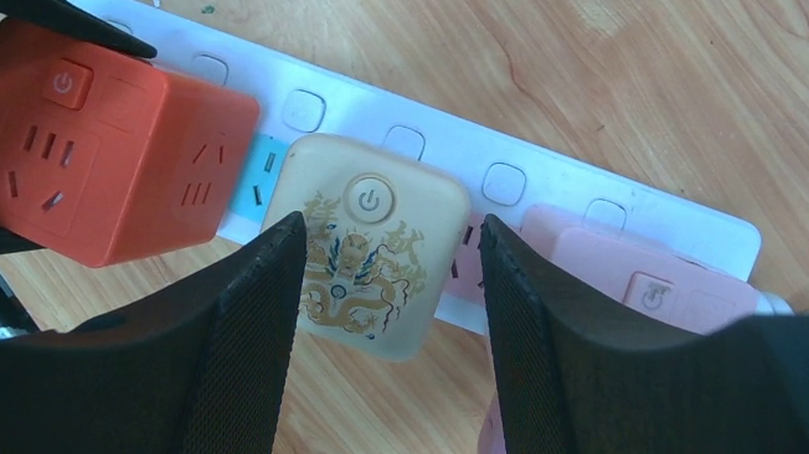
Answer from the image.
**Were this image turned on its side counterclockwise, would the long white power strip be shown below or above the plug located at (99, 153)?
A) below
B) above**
B) above

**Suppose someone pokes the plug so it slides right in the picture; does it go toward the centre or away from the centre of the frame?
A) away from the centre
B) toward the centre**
B) toward the centre

